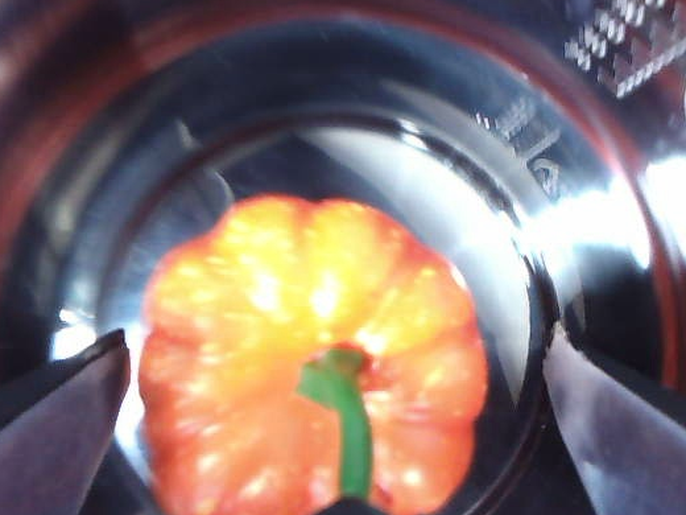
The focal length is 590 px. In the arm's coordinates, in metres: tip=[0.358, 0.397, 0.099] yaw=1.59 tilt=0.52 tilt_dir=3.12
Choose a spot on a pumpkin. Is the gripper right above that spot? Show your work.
Pumpkin: pixel (314, 371)
Going straight down, the gripper lands at: (339, 345)
Offset right in the picture ≈ -0.005 m
Offset up in the picture ≈ -0.003 m
Picture right, in the arm's axes = (cos(yaw), sin(yaw)) = (cos(1.59), sin(1.59)) = (-0.019, 1.000)
Picture up, in the arm's axes = (-sin(yaw), cos(yaw)) = (-1.000, -0.019)
Move = offset right × picture right + offset up × picture up = -0.005 × (-0.019, 1.000) + (-0.003) × (-1.000, -0.019) = (0.003, -0.005) m
Goal = tip + move = (0.358, 0.397) + (0.003, -0.005) = (0.361, 0.392) m
Length of the move = √(0.003² + (-0.005)²) = 0.006 m
Lined up (within 0.02 m)? 0.006 < 0.02, so yes
